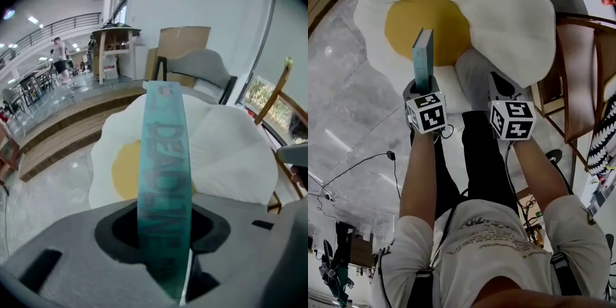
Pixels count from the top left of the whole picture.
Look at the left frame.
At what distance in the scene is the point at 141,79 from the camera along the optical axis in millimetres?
1150

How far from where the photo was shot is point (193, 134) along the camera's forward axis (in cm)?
39.8

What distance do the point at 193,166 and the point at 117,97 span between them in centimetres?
108.6

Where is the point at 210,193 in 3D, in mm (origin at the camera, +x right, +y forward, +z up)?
(235, 322, -168)

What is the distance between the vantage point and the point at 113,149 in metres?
0.445

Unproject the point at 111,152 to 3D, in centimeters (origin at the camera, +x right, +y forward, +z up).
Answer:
(-21.5, 43.8, 0.7)

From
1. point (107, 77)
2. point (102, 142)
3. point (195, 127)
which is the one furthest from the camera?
point (107, 77)

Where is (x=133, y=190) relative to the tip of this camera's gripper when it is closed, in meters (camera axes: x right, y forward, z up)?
(-0.097, 0.224, -0.091)

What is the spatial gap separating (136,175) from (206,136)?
34.6 cm

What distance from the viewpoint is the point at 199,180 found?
0.380 m

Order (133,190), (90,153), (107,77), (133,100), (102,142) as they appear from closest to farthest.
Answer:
(133,190), (102,142), (90,153), (133,100), (107,77)

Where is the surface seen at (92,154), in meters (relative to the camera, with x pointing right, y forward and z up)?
(-0.341, 0.451, -0.002)

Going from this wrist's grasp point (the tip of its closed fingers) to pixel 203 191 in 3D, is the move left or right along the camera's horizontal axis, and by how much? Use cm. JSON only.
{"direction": "right", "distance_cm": 20.3}

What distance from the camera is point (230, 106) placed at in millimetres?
283

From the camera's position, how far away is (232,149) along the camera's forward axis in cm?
28.1

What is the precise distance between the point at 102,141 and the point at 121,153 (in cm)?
16.0

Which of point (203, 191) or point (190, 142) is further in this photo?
point (190, 142)

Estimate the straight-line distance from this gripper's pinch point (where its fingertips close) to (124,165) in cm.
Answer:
32.4

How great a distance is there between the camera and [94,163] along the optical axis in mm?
440

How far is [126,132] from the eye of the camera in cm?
46.2

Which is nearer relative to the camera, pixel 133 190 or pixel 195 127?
pixel 133 190

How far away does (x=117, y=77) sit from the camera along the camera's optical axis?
1328 millimetres

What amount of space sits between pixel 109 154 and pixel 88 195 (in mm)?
344

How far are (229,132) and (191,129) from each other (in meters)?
0.163

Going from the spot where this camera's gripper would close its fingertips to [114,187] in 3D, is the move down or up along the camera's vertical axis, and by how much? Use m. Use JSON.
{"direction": "down", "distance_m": 0.090}

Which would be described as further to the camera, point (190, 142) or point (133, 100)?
point (133, 100)
